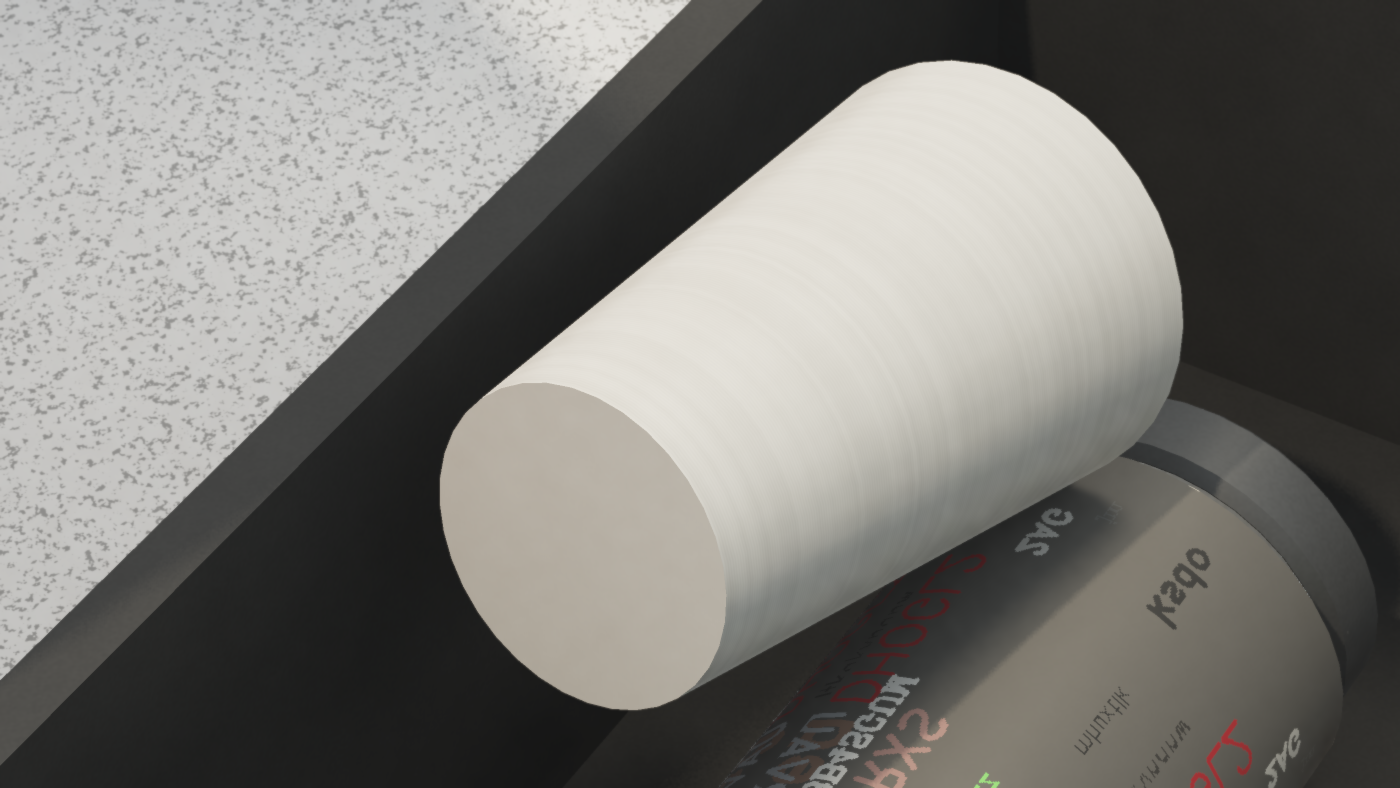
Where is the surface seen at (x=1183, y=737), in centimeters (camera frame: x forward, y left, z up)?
(58.9, -7.0, -5.0)

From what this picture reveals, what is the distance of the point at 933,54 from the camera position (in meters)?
0.69

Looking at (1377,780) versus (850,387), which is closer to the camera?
(850,387)

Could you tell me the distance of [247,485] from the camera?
549 mm

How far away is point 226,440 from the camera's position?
2.397 ft

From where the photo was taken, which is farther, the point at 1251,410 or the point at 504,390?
the point at 1251,410

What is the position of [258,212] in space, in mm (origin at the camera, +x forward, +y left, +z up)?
(777, 84, 35)

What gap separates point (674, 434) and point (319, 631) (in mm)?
78

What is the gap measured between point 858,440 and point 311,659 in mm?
90

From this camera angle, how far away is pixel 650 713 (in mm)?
675

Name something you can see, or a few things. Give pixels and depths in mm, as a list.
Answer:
- jar (1103, 638): 590 mm

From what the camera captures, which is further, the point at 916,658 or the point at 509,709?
the point at 509,709

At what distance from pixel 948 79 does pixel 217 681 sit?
138mm

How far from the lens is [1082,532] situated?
604mm

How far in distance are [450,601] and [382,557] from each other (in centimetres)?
2.6

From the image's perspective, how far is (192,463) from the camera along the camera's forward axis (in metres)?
0.73

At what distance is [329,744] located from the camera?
0.59 metres

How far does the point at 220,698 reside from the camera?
1.823 ft
